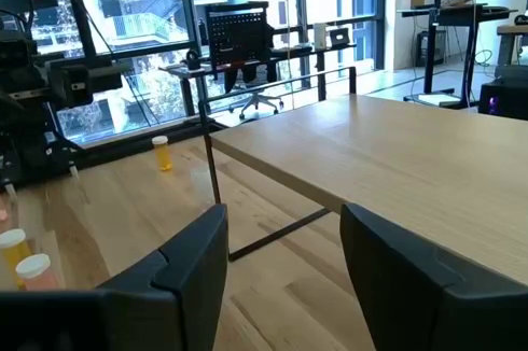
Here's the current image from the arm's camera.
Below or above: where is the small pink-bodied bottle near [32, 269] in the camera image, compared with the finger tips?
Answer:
The small pink-bodied bottle near [32, 269] appears below the finger tips in the camera image.
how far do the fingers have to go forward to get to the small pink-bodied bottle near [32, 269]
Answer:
About 0.154 m along the axis.
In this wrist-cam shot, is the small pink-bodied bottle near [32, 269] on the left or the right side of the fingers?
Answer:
My answer: left.
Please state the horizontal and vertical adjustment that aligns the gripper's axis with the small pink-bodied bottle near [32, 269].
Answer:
Go 0.208 m left and 0.144 m down.
